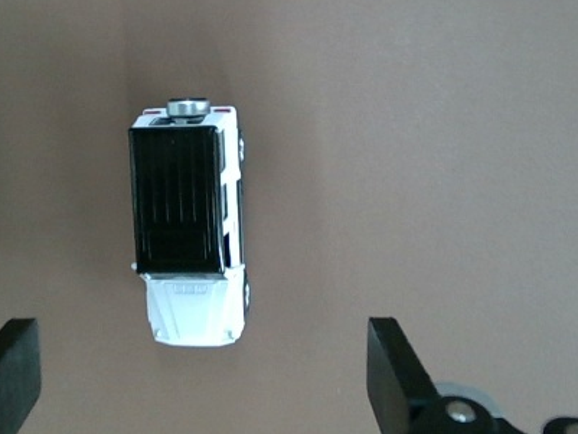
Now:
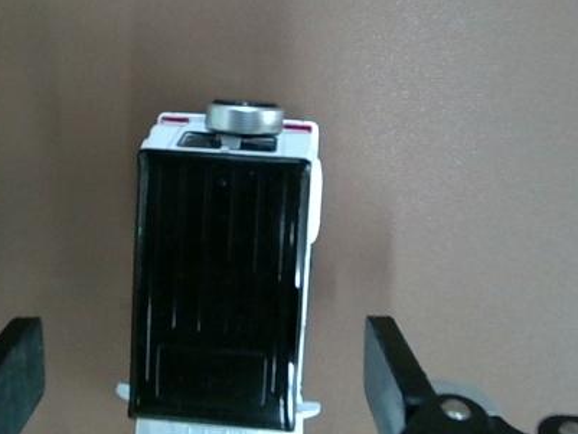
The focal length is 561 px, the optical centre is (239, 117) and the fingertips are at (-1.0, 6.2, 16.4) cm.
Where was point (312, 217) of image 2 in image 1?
[228, 158]
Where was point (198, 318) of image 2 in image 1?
[167, 215]
